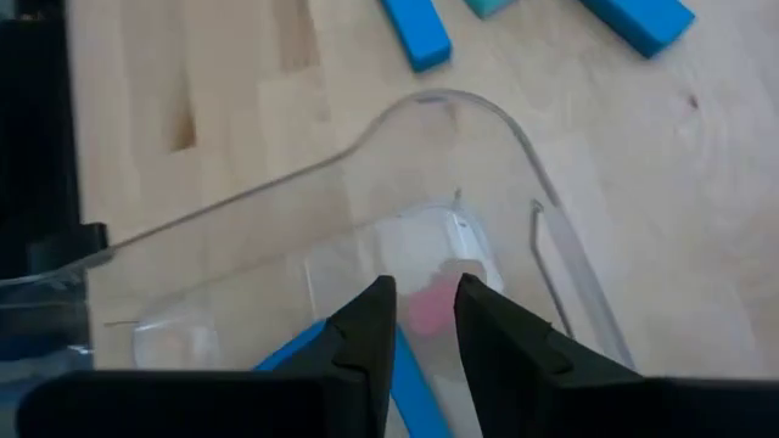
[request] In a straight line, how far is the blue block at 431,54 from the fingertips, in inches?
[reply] approx. 6.6 inches
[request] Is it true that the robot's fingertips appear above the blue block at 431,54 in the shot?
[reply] no
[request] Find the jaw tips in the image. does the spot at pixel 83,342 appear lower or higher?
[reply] lower
